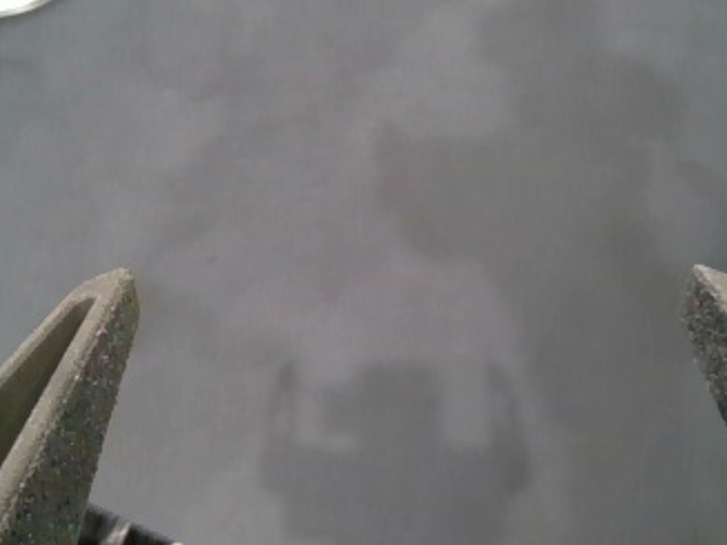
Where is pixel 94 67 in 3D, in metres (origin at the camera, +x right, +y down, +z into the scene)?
(-0.140, -0.106, 0.379)

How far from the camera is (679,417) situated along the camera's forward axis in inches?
13.88

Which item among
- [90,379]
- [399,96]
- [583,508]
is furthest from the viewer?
[399,96]

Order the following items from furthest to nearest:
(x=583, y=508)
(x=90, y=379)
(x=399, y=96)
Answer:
(x=399, y=96) → (x=583, y=508) → (x=90, y=379)

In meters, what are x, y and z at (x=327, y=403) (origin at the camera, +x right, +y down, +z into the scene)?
(-0.018, 0.066, 0.358)

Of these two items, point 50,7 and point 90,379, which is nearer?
point 90,379

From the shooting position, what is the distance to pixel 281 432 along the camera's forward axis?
358 mm

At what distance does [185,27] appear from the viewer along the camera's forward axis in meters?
0.380

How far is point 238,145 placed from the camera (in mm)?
373

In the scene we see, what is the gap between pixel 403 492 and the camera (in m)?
0.352

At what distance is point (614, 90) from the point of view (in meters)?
0.370

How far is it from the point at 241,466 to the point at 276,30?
0.223m

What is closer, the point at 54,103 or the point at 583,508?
the point at 583,508

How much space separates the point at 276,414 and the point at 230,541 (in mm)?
68

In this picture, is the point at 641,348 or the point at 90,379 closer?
the point at 90,379

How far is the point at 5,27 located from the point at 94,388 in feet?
1.141

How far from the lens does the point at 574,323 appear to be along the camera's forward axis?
35.9cm

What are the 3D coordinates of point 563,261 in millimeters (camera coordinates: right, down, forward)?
(99, -5, 362)

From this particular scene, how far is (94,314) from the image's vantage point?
0.358 feet

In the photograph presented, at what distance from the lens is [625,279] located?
1.182 ft

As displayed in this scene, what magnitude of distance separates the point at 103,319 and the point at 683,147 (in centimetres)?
33.1

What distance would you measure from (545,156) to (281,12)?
15.4 centimetres

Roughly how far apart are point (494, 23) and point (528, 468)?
0.223m
